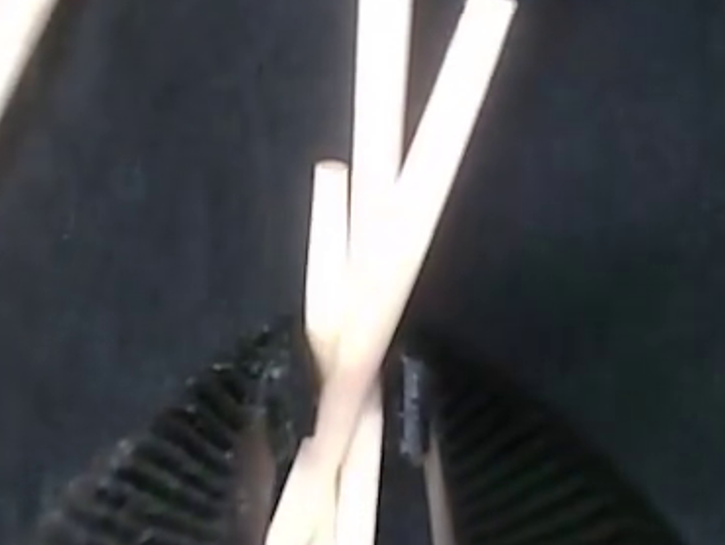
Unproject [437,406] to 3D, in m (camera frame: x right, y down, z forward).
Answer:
(0.009, 0.017, 0.110)

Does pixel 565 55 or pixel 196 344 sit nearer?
pixel 565 55

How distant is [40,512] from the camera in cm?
14.0

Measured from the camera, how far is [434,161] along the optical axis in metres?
0.11

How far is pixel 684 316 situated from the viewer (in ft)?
0.38

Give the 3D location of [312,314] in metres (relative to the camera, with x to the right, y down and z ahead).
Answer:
(-0.007, 0.006, 0.119)

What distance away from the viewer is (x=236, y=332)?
0.12m

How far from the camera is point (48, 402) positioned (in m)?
0.13

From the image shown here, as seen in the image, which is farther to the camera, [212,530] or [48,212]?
[48,212]

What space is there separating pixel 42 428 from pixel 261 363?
39 millimetres

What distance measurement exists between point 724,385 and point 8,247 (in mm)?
97

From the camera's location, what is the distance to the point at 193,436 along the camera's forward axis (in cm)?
10.4

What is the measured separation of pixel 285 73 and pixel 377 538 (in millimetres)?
73

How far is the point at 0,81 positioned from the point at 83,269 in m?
0.03

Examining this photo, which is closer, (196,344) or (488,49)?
(488,49)

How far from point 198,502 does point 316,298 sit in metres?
0.03

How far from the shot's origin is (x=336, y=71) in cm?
10.3

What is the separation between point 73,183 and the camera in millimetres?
113

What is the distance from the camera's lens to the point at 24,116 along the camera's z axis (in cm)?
10.9

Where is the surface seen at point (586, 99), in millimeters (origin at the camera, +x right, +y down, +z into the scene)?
(26, -20, 102)

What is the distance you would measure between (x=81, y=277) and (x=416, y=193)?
4.5cm
